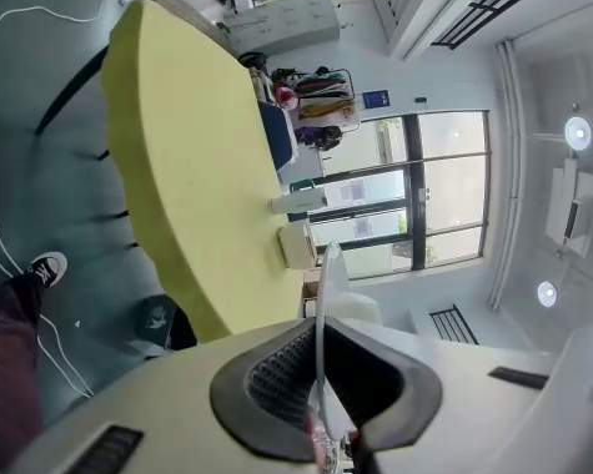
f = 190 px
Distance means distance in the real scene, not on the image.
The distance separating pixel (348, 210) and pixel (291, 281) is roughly 3.3 meters.
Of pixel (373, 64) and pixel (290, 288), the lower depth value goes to pixel (290, 288).
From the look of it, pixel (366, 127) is 3.2 meters from the camera.
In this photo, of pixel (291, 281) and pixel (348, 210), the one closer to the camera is pixel (291, 281).
